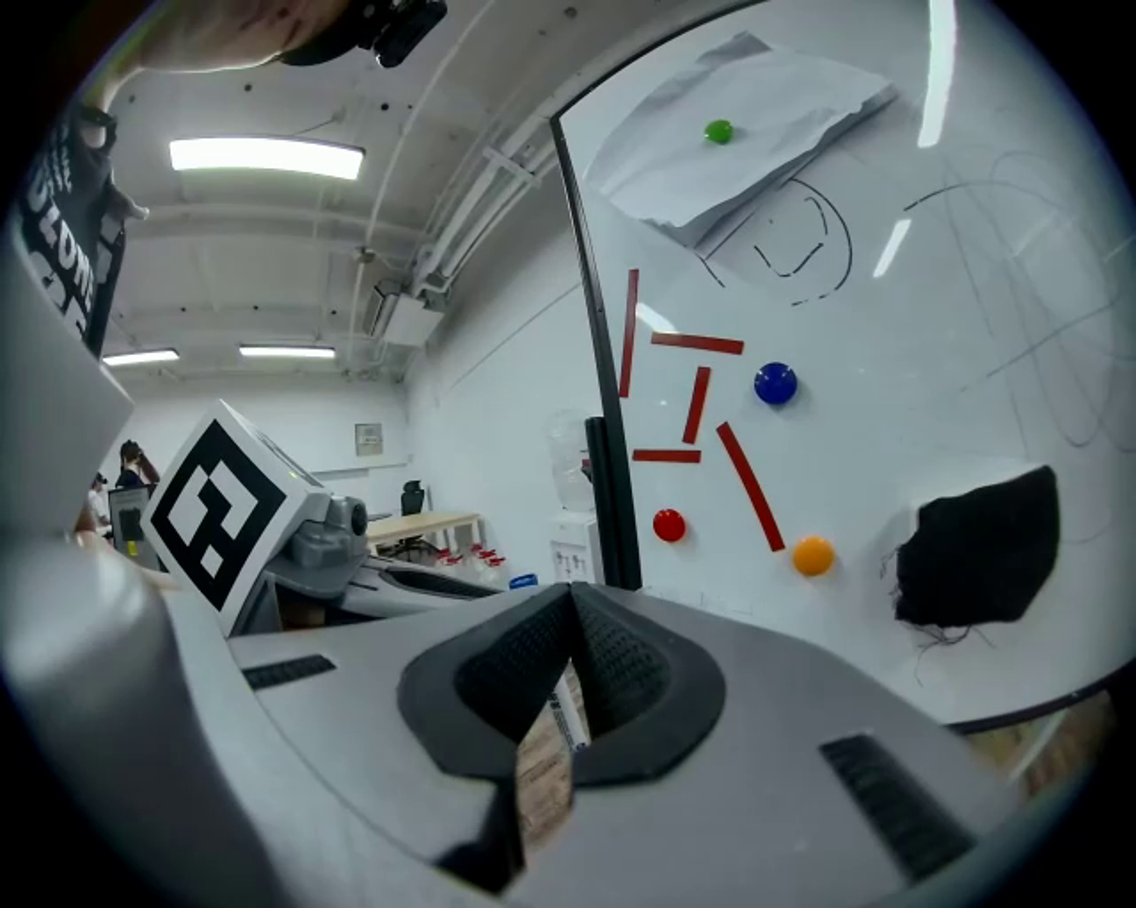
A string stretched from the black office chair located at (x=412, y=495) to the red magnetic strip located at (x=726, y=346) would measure 407 cm.
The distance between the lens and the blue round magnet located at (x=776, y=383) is 15 cm.
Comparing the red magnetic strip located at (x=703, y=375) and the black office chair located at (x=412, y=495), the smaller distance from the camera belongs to the red magnetic strip.
